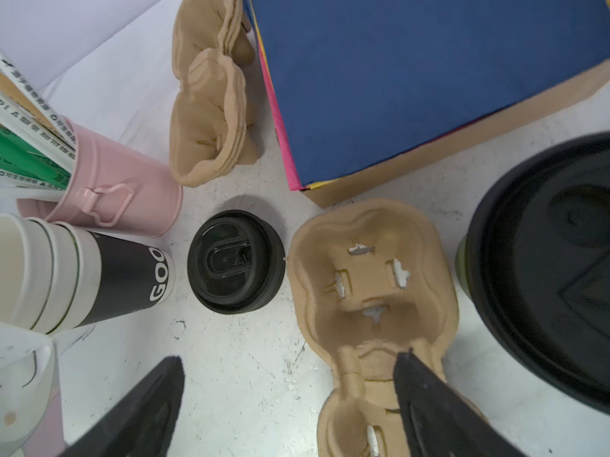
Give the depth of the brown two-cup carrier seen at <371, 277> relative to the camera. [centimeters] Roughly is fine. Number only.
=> 22
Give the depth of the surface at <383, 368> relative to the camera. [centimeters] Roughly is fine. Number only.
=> 17
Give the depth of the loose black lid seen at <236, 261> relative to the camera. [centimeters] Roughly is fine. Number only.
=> 22
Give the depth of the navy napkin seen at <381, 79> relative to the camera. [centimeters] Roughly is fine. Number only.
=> 19
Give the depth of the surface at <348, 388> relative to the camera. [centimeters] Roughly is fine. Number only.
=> 18
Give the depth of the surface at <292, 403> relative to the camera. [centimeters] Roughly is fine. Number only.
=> 23
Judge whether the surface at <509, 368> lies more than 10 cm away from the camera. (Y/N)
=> Y
